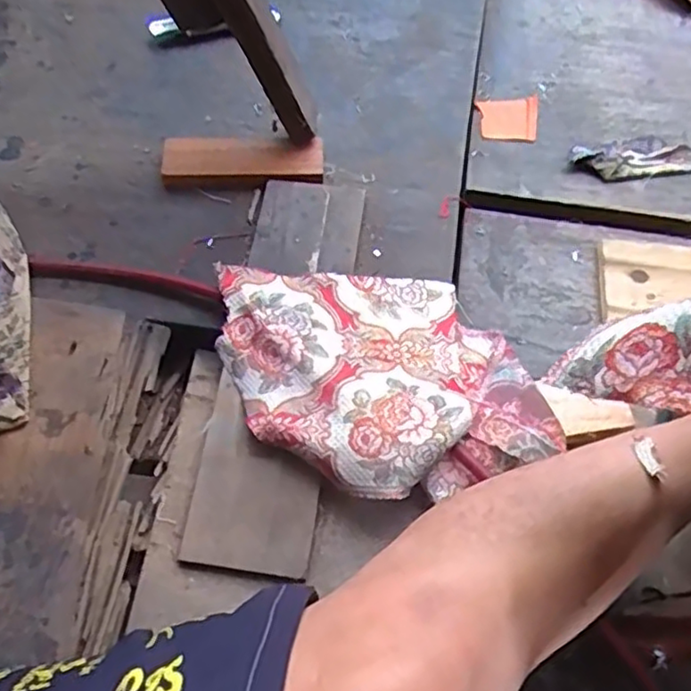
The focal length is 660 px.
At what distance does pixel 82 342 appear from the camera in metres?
0.605

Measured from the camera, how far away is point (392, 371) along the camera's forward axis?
597 millimetres

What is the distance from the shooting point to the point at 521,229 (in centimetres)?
71.8

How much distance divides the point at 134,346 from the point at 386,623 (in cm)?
39.7

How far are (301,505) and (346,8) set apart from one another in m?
0.604

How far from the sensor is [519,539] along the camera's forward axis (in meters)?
0.360

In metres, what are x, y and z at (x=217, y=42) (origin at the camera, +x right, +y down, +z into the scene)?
(-0.160, -0.377, 0.814)

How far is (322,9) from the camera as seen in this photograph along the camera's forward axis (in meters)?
0.806

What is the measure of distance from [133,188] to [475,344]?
39.9 cm

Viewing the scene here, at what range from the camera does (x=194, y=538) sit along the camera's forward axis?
54.4 centimetres

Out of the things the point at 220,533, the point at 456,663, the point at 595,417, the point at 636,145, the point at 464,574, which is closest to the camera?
the point at 456,663

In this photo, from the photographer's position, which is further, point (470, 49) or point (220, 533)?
point (470, 49)

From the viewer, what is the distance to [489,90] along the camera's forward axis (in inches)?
31.41

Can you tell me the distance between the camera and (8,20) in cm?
79.5

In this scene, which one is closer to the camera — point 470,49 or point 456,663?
point 456,663

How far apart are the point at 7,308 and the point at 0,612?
0.267 metres

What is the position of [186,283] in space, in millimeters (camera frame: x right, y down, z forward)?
(-160, -62, 661)

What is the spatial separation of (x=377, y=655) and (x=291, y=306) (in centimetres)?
38.5

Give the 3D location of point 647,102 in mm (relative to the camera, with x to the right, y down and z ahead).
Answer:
(364, -294, 798)

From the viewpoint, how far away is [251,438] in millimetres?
579

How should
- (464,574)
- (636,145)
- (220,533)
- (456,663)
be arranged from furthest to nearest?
(636,145), (220,533), (464,574), (456,663)

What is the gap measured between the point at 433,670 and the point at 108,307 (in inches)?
18.83

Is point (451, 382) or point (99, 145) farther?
point (99, 145)
